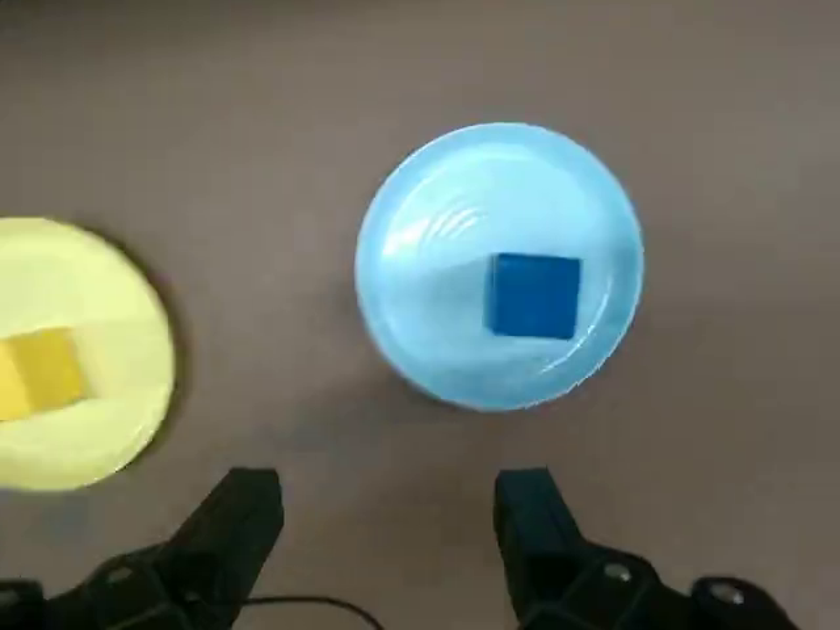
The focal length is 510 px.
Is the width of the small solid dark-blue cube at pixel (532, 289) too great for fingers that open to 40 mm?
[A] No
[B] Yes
B
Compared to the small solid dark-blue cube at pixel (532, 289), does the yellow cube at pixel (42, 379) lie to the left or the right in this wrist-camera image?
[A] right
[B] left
B
